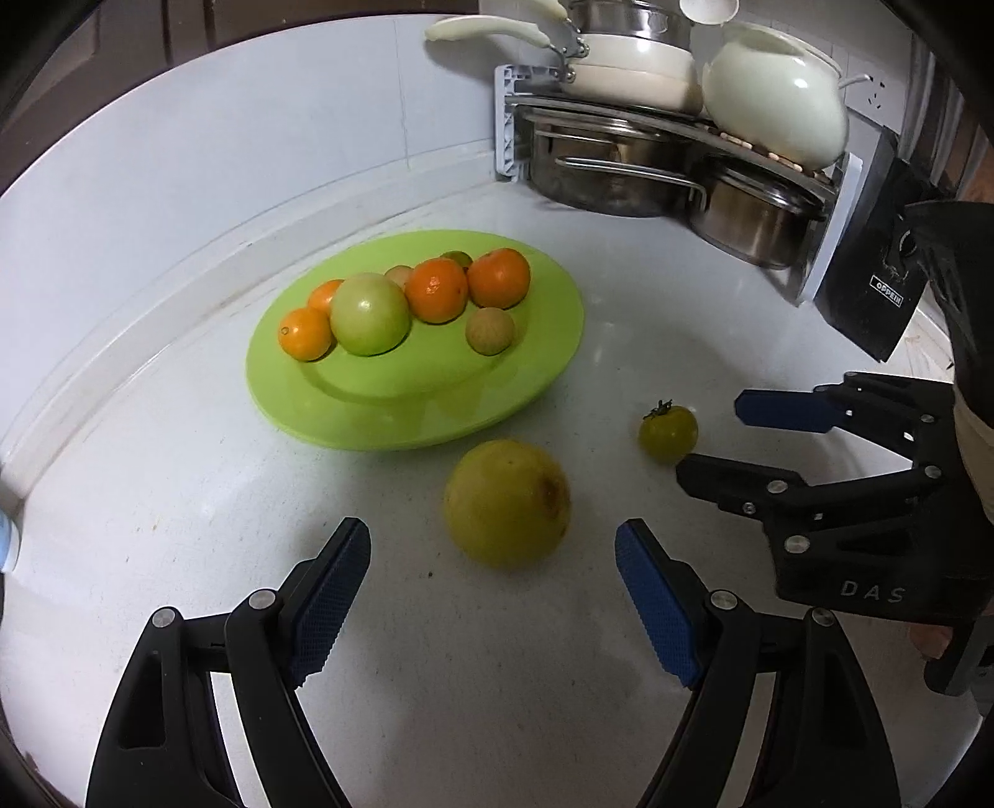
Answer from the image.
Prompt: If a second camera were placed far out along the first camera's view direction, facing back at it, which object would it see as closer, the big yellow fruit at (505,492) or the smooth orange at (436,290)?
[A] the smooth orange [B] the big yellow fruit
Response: [A] the smooth orange

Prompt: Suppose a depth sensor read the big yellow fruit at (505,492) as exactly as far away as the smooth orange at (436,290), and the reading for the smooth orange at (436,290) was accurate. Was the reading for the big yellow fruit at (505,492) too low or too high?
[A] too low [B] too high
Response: [B] too high

